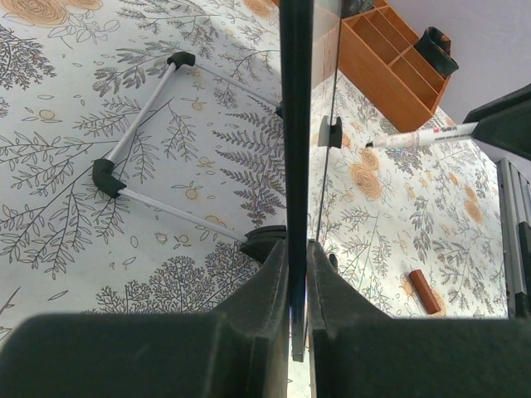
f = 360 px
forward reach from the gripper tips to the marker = 4 inches.
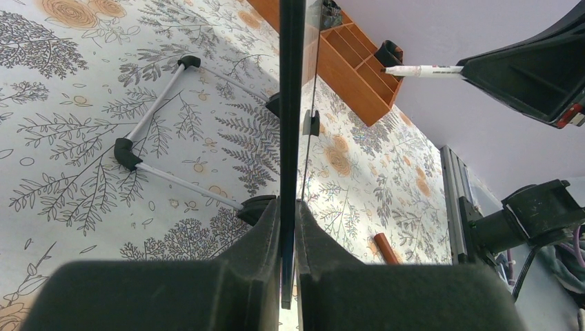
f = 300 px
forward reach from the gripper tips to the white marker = 6 inches.
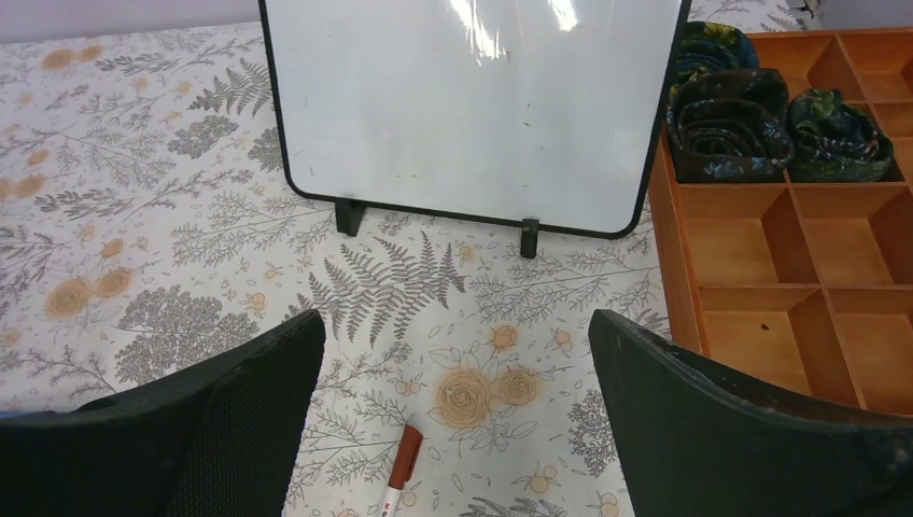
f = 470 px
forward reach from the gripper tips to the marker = 1 inch.
